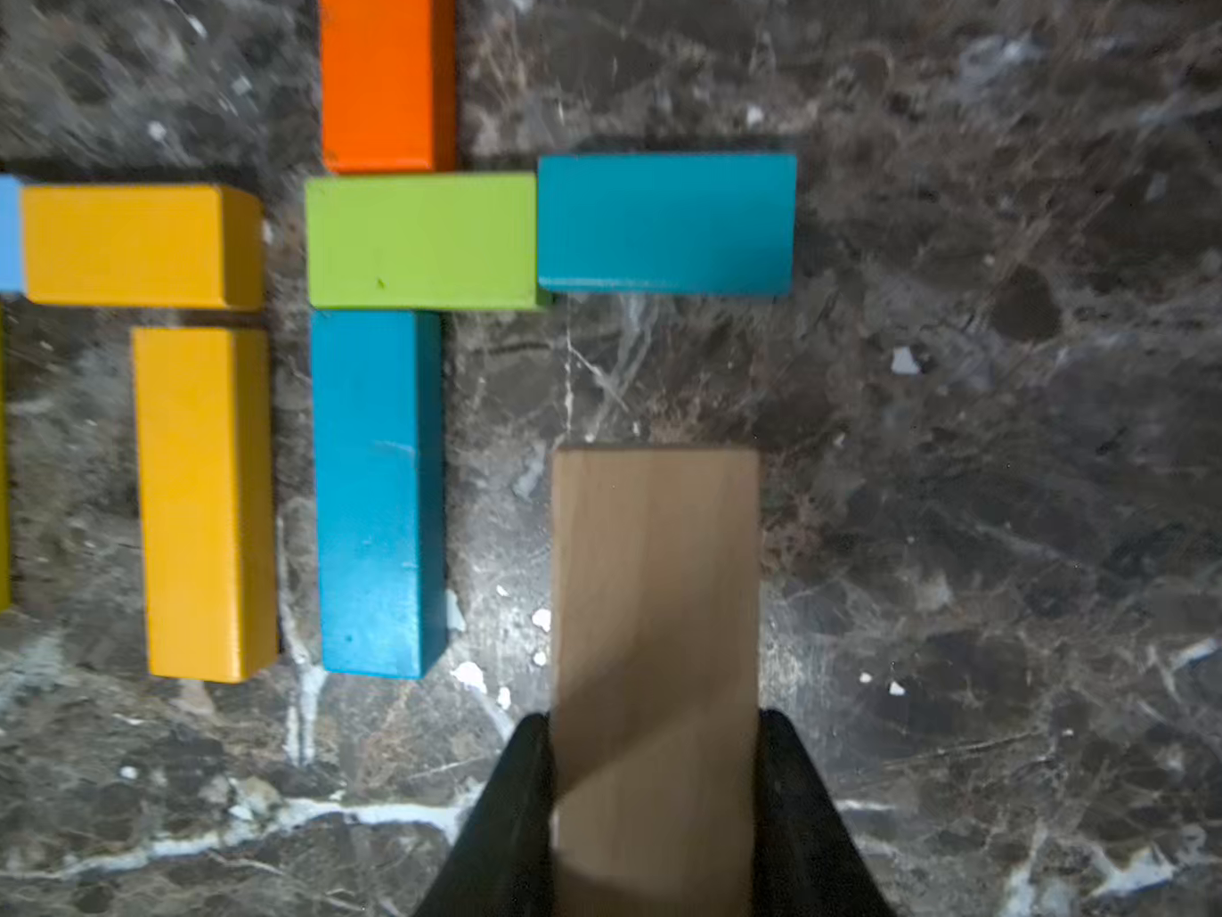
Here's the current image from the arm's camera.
Physically, the blue bar at (370,350) is about 4 in in length.
